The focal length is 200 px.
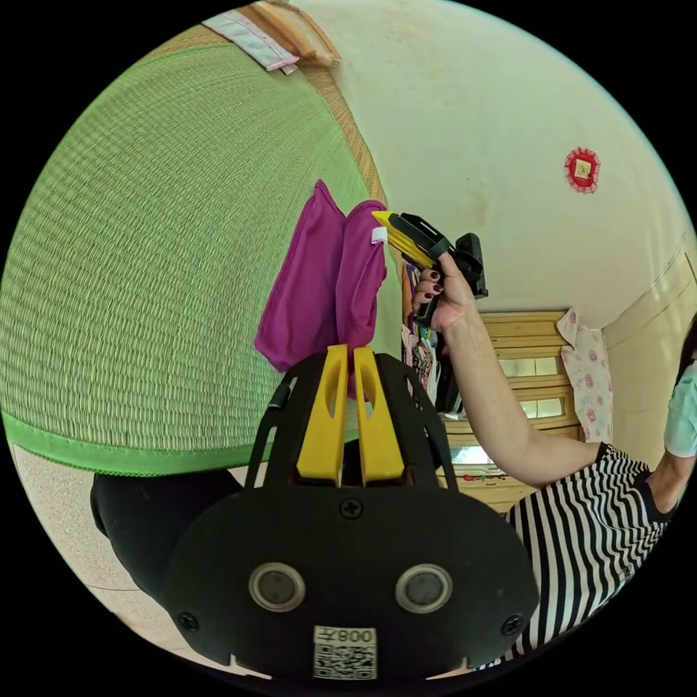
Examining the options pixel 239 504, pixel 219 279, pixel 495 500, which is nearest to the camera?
pixel 239 504

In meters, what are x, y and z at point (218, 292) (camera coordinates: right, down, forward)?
(-0.098, -0.046, 0.127)

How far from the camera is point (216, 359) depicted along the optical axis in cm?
12.5

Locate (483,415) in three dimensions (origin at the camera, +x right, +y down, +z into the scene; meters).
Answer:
(0.205, 0.094, 0.275)

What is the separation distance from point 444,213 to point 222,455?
111.9 centimetres

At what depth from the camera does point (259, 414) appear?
0.158 m

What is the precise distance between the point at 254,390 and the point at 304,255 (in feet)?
0.507

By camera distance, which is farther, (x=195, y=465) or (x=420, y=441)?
(x=195, y=465)

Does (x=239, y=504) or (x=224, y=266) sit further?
(x=224, y=266)

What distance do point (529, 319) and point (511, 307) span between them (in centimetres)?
20.4

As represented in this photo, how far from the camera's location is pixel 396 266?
86.9cm

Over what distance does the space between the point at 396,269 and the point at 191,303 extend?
0.918 meters

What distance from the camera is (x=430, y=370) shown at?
0.889 metres

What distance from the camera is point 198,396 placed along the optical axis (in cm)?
10.7

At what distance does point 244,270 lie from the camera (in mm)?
151

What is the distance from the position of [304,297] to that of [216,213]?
0.118m

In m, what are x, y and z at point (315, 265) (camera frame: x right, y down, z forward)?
(-0.044, -0.107, 0.228)

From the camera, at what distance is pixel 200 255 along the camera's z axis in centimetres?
11.0

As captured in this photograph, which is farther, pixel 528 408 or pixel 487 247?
pixel 528 408

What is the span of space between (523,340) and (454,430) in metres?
0.934

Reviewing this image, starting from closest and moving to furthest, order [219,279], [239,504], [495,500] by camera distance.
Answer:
[239,504] < [219,279] < [495,500]

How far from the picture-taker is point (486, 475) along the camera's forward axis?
1.187 m

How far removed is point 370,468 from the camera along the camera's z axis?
2.49 inches
